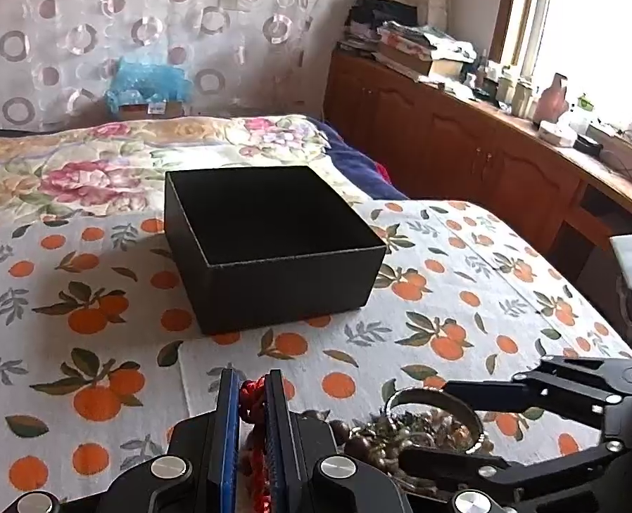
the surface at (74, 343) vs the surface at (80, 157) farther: the surface at (80, 157)
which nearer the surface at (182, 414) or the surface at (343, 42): the surface at (182, 414)
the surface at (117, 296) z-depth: 278 mm
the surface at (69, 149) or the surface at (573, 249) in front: the surface at (69, 149)
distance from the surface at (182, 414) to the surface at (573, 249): 1585 mm
